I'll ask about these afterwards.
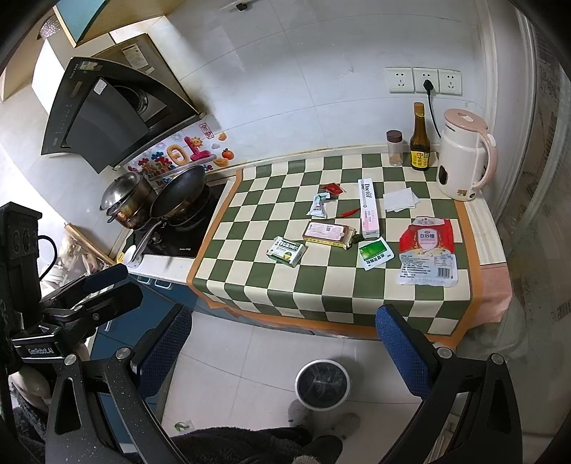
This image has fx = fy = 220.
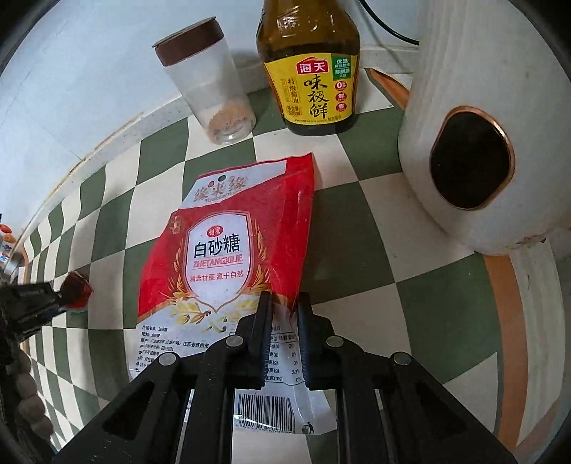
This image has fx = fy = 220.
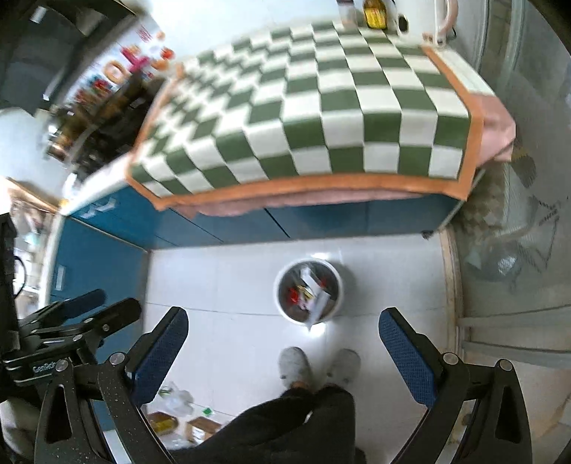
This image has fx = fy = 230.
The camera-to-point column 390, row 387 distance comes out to 771 mm.
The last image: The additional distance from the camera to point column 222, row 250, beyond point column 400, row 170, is 812 mm.
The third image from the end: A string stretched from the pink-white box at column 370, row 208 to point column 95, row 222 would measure 1425 mm.
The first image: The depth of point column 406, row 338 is 78 mm.
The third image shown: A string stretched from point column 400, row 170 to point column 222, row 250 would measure 1041 mm.
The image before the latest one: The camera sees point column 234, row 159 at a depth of 182 mm.
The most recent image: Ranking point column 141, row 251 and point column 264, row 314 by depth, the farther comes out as point column 141, row 251.
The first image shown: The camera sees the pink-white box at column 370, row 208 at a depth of 579 mm.
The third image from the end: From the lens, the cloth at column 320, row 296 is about 514 mm away.
